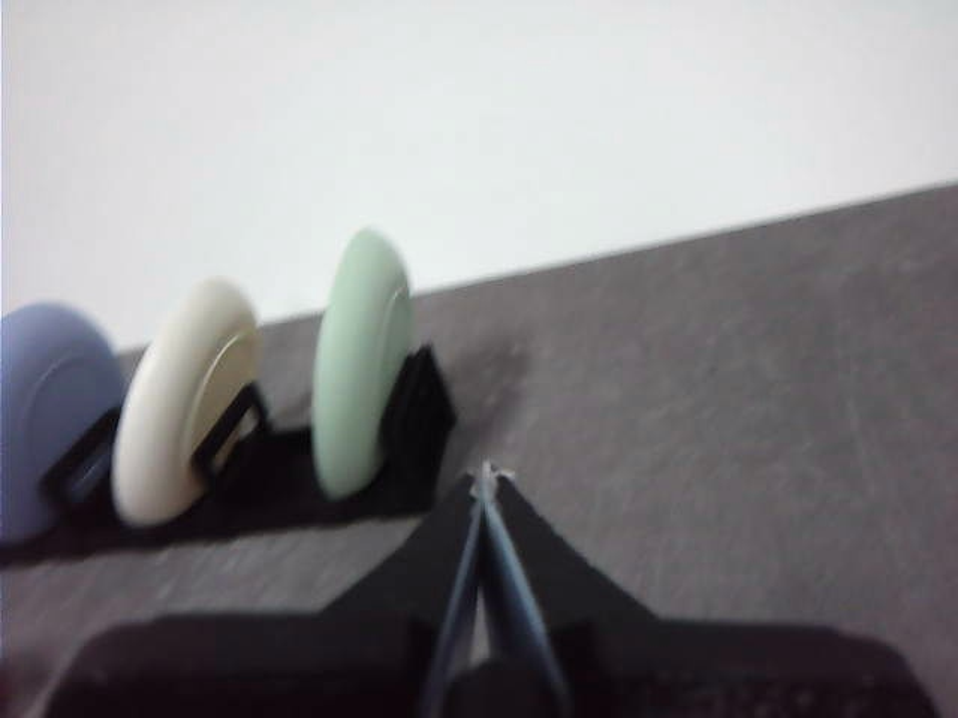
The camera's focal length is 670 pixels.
Query: how far away is the yellow plate from the camera in this shot
[cm] Leave out the unit.
Result: 44.3
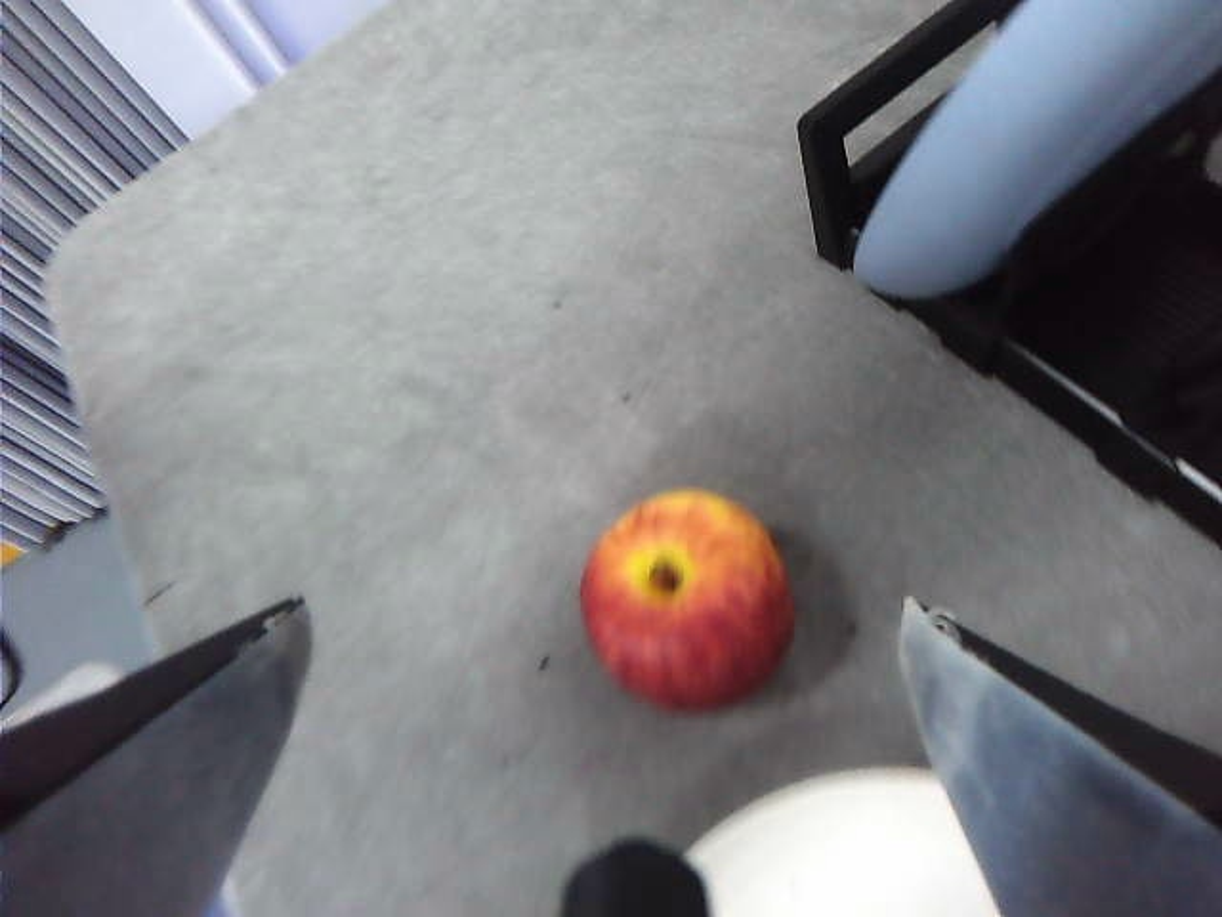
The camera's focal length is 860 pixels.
Query: how far away is the apple from the camera in this shot
[cm] Leave out the unit.
Result: 26.9
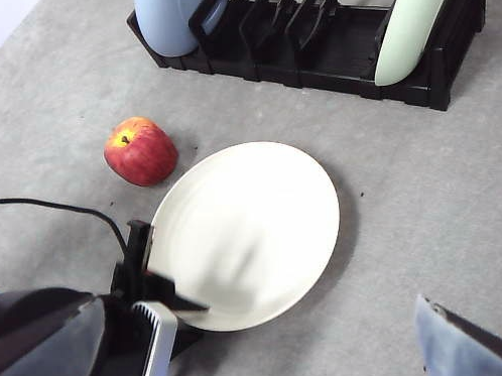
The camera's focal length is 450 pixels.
Query: how far away is the rack from the camera in this shot
[cm] Leave out the unit.
Result: 50.8
